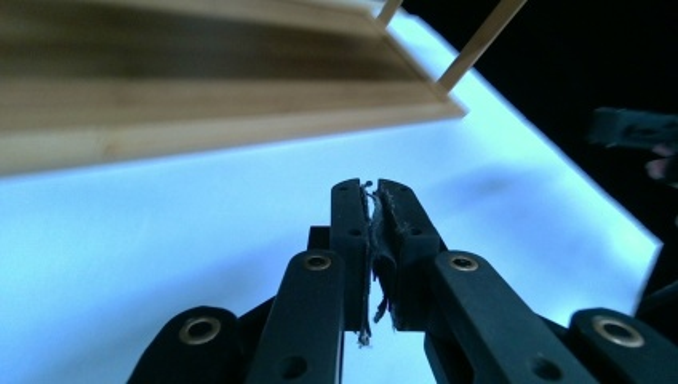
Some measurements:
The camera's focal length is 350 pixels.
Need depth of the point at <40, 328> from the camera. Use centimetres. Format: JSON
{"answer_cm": 13.5}
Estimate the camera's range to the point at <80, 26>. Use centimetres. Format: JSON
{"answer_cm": 23.6}
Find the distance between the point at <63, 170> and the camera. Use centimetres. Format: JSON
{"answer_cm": 17.6}
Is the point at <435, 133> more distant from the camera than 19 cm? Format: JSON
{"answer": true}
